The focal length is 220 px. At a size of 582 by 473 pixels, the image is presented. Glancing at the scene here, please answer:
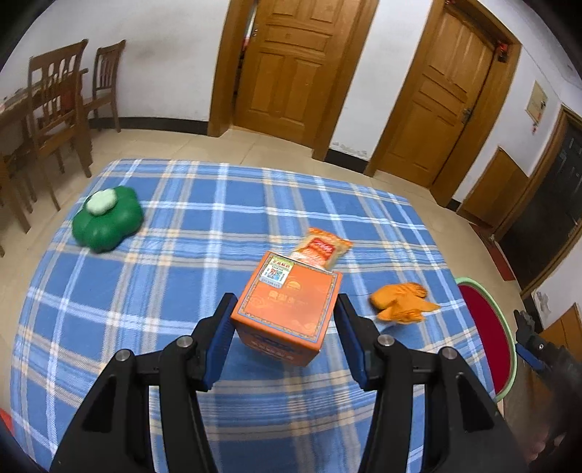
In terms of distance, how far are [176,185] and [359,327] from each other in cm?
28.3

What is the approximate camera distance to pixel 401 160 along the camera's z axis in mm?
1832

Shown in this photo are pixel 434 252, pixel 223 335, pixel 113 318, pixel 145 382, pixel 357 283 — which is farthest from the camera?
pixel 434 252

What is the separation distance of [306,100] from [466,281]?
1.77 metres

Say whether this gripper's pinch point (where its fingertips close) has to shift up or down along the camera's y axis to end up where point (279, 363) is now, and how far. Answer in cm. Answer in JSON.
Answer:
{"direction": "down", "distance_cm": 6.1}

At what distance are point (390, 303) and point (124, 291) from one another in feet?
0.82

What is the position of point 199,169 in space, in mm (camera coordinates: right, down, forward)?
(-135, -107, 307)

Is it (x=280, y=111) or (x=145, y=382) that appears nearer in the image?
(x=145, y=382)

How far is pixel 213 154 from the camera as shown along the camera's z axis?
1.44 metres

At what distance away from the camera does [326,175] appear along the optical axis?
156.5cm

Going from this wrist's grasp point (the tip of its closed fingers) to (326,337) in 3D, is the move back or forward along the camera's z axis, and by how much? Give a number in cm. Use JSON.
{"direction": "forward", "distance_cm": 5.0}

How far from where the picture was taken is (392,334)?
19.2 centimetres

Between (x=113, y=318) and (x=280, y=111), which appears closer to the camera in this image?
(x=113, y=318)

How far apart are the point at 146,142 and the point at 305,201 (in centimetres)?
177.0

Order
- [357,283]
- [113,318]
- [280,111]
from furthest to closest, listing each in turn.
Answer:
[280,111] > [357,283] > [113,318]

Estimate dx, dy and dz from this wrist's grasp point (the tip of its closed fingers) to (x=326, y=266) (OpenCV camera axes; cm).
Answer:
(3.6, -1.0, 8.0)

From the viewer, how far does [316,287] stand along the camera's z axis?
0.11m

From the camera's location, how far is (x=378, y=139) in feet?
5.02

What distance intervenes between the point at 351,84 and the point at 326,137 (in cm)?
47.4

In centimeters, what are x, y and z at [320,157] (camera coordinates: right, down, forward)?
(25.9, -66.7, 170.4)

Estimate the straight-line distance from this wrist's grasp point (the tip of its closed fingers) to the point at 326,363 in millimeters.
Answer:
81

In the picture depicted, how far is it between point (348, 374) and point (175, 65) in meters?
2.02

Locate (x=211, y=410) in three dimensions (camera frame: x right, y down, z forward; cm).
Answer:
(-5.5, 12.1, 11.9)

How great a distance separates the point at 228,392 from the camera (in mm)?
132

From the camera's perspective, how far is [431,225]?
4.950ft

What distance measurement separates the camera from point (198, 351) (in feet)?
0.23
